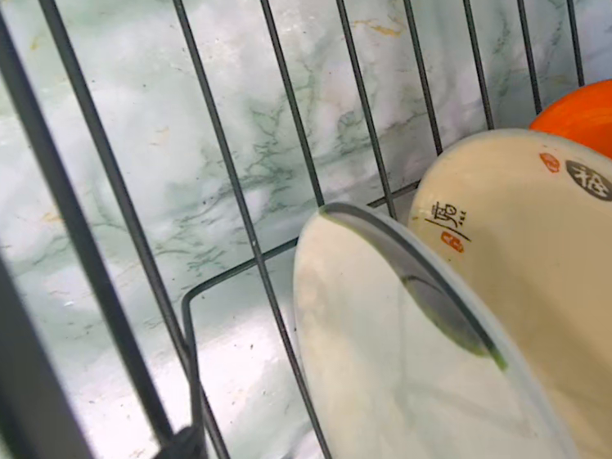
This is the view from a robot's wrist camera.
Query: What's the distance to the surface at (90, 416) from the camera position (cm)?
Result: 22.5
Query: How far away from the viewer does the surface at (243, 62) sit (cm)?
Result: 20.2
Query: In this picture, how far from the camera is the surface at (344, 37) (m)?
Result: 0.210
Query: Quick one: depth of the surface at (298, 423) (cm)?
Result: 25.4
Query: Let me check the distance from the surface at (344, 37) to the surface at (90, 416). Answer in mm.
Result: 160
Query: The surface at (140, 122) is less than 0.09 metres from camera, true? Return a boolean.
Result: False
